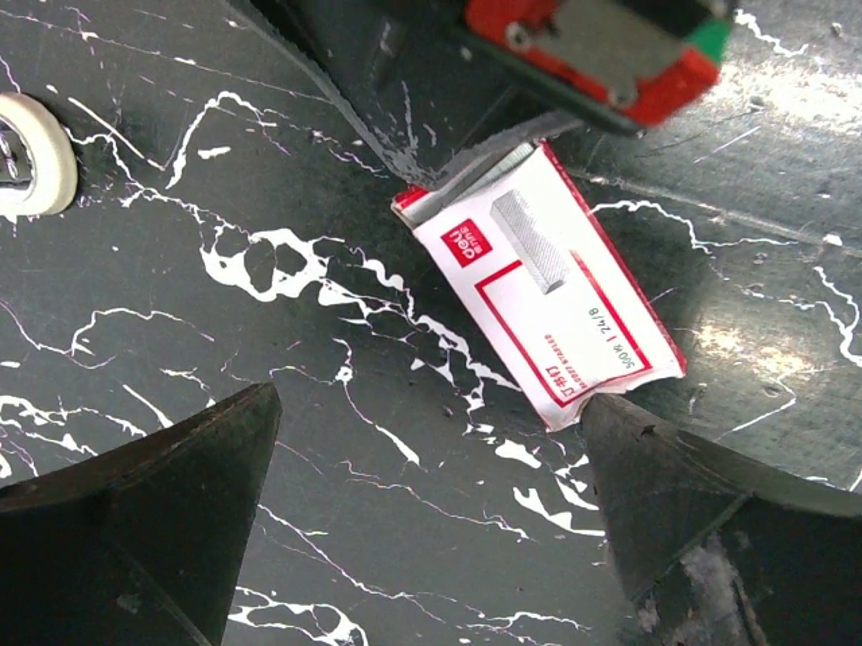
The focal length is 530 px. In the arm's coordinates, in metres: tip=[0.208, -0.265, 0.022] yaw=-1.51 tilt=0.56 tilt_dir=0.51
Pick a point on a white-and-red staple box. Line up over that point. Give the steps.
White-and-red staple box: pixel (539, 290)
Going straight down, the gripper lands at: (438, 374)
Gap right in the picture ≈ 0.029 m
Gap up in the picture ≈ 0.033 m
Picture right, in the arm's axes = (cos(yaw), sin(yaw)) = (cos(-1.51), sin(-1.51)) = (0.061, -0.998)
Picture up, in the arm's axes = (-sin(yaw), cos(yaw)) = (0.998, 0.061)
Move = gap right × picture right + gap up × picture up = 0.029 × (0.061, -0.998) + 0.033 × (0.998, 0.061) = (0.035, -0.027) m
New position = tip + move = (0.208, -0.265) + (0.035, -0.027) = (0.243, -0.292) m
Distance to move = √(0.035² + (-0.027)²) = 0.044 m
Lined up before moving (within 0.02 m)? 0.044 ≥ 0.02, so no
